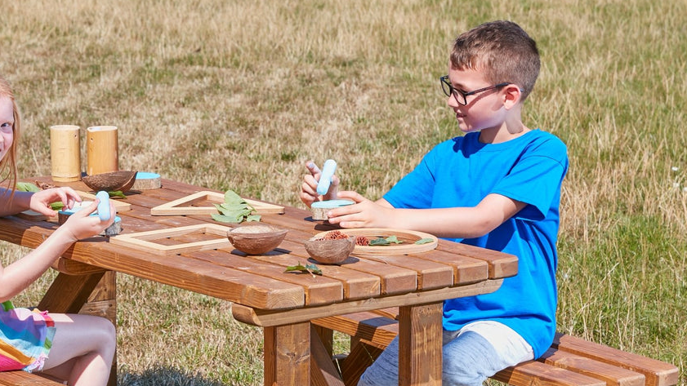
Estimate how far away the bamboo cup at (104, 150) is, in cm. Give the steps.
Endpoints: (101, 125), (102, 173)
Physical size ≈ 17.0 cm
Apparent size = sqrt((102 - 101)^2 + (173 - 125)^2) = 48 px
Focal length ≈ 1230 px
Depth = focal length * physical size / apparent size = 1230 * 17.0 / 48 = 435.6 cm
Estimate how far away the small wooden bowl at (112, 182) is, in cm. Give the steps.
Endpoints: (82, 180), (135, 178)
Physical size ≈ 17.9 cm
Apparent size = sqrt((135 - 82)^2 + (180 - 178)^2) = 53 px
Depth = focal length * physical size / apparent size = 1230 * 17.9 / 53 = 415.4 cm
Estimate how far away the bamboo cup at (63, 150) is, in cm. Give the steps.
Endpoints: (65, 124), (66, 182)
Physical size ≈ 20.8 cm
Apparent size = sqrt((66 - 65)^2 + (182 - 124)^2) = 58 px
Depth = focal length * physical size / apparent size = 1230 * 20.8 / 58 = 441.1 cm
